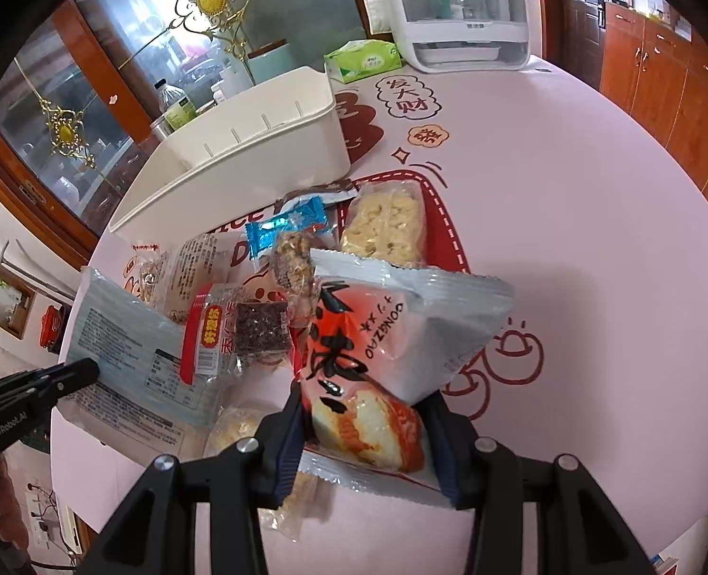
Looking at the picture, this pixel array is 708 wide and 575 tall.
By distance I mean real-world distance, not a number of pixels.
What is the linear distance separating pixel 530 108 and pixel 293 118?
37.0cm

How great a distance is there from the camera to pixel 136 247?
10.30 inches

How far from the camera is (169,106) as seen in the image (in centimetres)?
48.6

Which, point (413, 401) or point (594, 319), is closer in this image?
point (413, 401)

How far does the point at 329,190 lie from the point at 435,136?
0.487ft

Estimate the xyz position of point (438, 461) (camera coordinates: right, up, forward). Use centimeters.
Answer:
(2.7, -5.5, 7.8)

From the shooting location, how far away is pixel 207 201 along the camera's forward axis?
277mm

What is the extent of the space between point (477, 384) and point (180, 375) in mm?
207

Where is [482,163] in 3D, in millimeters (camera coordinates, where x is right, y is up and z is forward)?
(129, 130, 259)

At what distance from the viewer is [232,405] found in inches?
7.73

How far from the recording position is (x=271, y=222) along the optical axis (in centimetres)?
24.6

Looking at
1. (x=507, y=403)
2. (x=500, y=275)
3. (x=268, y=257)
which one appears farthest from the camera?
(x=268, y=257)

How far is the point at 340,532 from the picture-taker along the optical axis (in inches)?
5.23

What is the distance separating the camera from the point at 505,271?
194 millimetres

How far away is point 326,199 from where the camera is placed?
0.265 m

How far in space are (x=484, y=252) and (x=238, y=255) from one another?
0.758ft

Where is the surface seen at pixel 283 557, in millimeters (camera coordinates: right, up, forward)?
(-51, -181, 128)

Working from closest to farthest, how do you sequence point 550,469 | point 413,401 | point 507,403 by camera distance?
point 550,469, point 413,401, point 507,403

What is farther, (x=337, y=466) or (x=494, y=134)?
(x=494, y=134)

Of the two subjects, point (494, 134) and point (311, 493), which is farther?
point (494, 134)

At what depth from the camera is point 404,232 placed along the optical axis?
19.6 centimetres

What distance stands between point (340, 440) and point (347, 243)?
0.149 m
